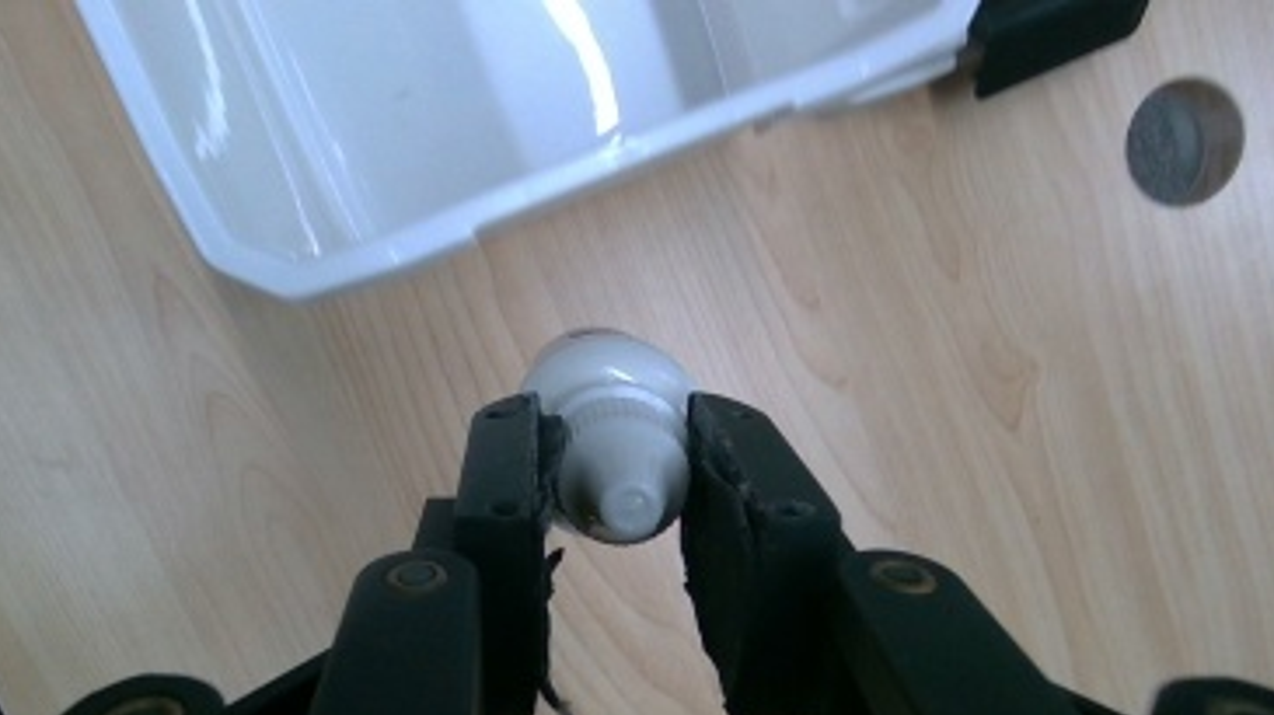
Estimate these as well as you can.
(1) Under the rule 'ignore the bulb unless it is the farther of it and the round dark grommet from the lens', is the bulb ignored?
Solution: Yes.
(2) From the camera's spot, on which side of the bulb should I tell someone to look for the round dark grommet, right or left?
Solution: Right.
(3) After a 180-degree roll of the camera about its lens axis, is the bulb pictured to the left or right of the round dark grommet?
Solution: Right.
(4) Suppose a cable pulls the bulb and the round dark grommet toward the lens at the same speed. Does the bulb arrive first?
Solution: Yes.
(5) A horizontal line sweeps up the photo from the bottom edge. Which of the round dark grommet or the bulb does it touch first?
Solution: The bulb.
